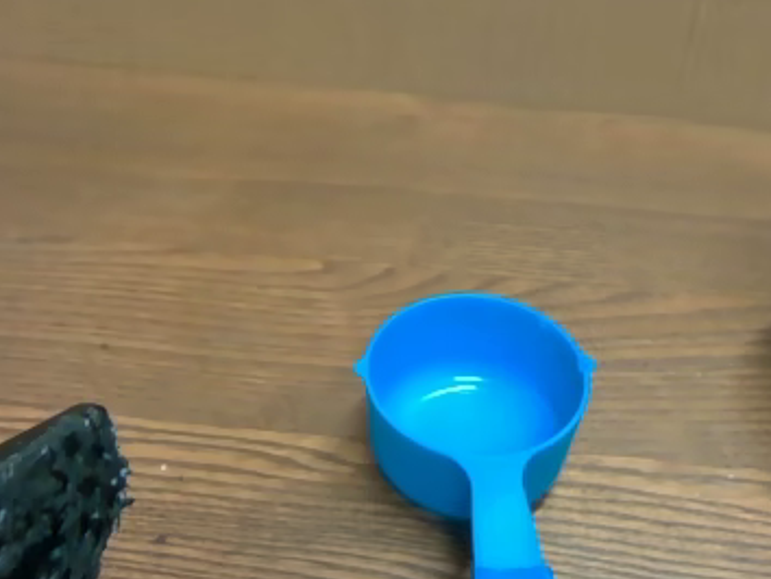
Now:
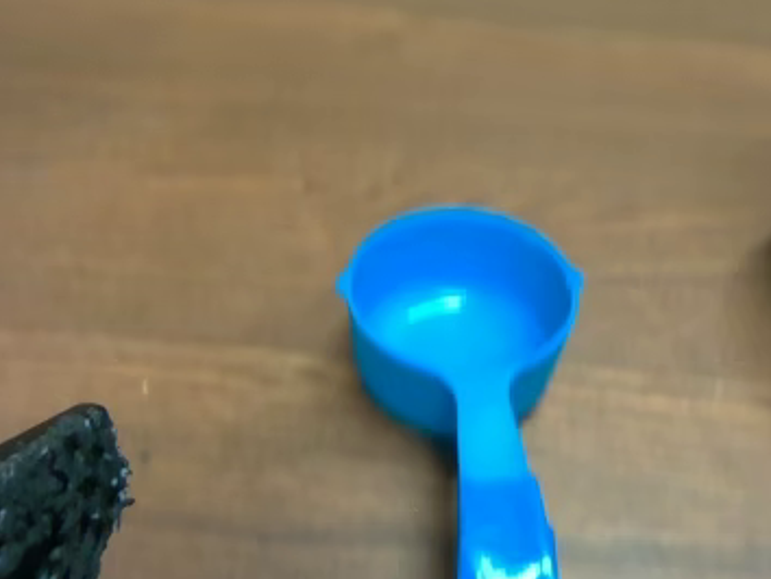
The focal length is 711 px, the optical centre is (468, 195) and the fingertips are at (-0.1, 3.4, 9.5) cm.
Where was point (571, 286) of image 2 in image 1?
[583, 371]
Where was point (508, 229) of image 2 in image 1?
[520, 316]
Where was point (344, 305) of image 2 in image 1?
[361, 387]
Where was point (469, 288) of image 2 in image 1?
[484, 372]
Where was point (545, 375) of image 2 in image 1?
[558, 461]
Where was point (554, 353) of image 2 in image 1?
[566, 439]
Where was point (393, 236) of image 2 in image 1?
[410, 320]
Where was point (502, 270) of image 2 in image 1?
[515, 356]
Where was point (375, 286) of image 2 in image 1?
[392, 369]
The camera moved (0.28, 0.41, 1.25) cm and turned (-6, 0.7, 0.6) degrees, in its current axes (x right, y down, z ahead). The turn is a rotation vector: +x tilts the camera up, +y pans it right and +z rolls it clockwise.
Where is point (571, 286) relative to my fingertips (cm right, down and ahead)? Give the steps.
Same point in image 1: (583, 371)
Lens distortion: small
With the camera's turn undone = (583, 371) rotated by (6, -0.7, -0.6) degrees = (573, 292)
Shift in y = 292 - 286 = 6 px, too small to triangulate
Depth by eye ≈ 26.7 cm
Right of the camera = (x - centre x) × depth / focal length = (571 - 468) × 26.7 / 711 = 3.9 cm
Down from the camera = (y - centre y) × depth / focal length = (286 - 195) × 26.7 / 711 = 3.4 cm
Offset = (right, down, depth) - fingertips = (3.9, 3.4, 26.7) - (-0.1, 3.4, 9.5) = (4.0, 0.0, 17.2) cm
Would closing now pinch that exact spot? no
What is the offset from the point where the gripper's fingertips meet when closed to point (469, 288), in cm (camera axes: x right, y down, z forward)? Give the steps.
Same point in image 1: (484, 372)
Lens distortion: small
With the camera's turn undone = (484, 372) rotated by (6, -0.7, -0.6) degrees = (476, 295)
Shift in x = 476 - 469 = 7 px, too small to triangulate
Depth by eye ≈ 30.7 cm
Right of the camera = (x - centre x) × depth / focal length = (469 - 468) × 30.7 / 711 = 0.0 cm
Down from the camera = (y - centre y) × depth / focal length = (288 - 195) × 30.7 / 711 = 4.0 cm
Offset = (right, down, depth) - fingertips = (0.0, 4.0, 30.7) - (-0.1, 3.4, 9.5) = (0.1, 0.6, 21.2) cm
Would closing now pinch that exact spot? no
